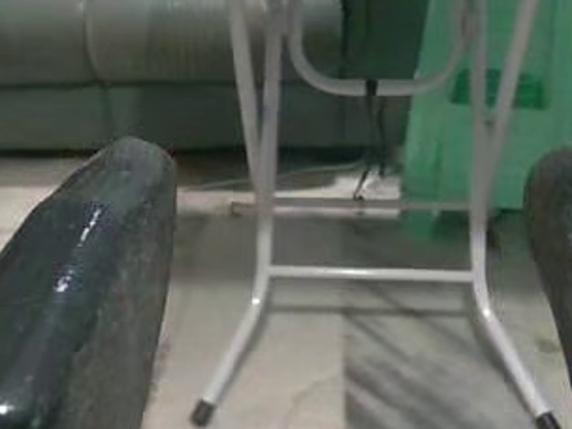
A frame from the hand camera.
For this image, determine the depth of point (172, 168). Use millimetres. ~99 millimetres.
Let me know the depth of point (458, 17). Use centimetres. ~113.8 centimetres.
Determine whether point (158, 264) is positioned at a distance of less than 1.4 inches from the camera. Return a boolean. False
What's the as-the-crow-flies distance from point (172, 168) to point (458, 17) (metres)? ~1.115 metres.
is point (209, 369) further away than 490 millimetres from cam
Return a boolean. True
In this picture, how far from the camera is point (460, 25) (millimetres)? ~1138 millimetres.
